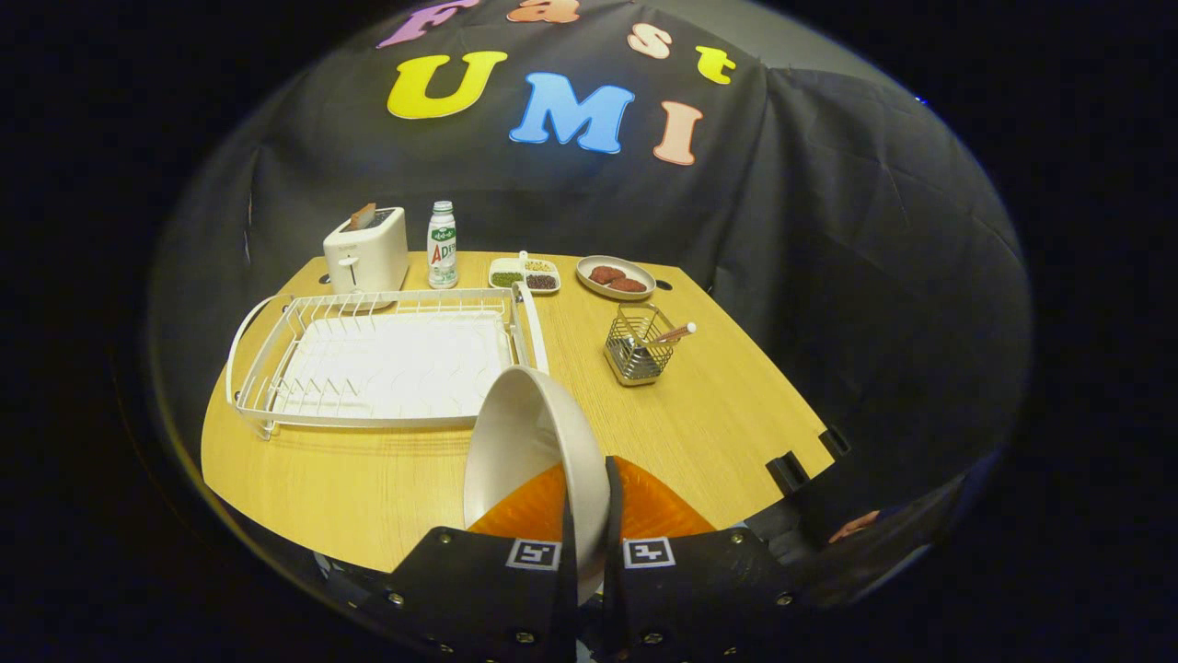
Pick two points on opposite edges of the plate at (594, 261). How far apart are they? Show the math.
Actual size ≈ 19.7 cm
Edges: (577, 267), (653, 289)
Apparent size = √((653 - 577)² + (289 - 267)²) = 79 px
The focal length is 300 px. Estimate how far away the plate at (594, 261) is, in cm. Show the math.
Depth = focal length × actual size / apparent size = 300 × 19.7 / 79 = 74.8 cm
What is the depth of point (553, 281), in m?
0.642
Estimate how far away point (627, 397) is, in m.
0.435
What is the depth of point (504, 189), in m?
0.732
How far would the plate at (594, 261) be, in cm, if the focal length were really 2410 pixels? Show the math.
Depth = focal length × actual size / apparent size = 2410 × 19.7 / 79 = 601.0 cm
